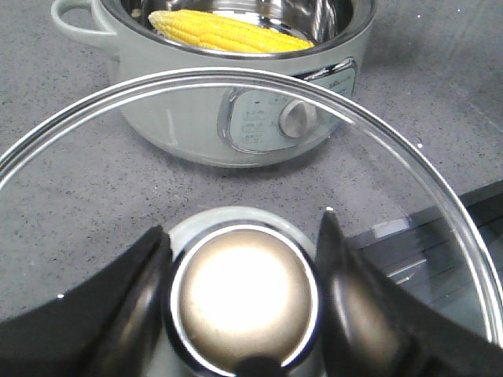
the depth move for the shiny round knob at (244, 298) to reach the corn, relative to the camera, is farther
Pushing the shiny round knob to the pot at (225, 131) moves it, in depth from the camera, farther
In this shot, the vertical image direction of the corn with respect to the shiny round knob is up.
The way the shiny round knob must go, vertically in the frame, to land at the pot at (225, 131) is up.
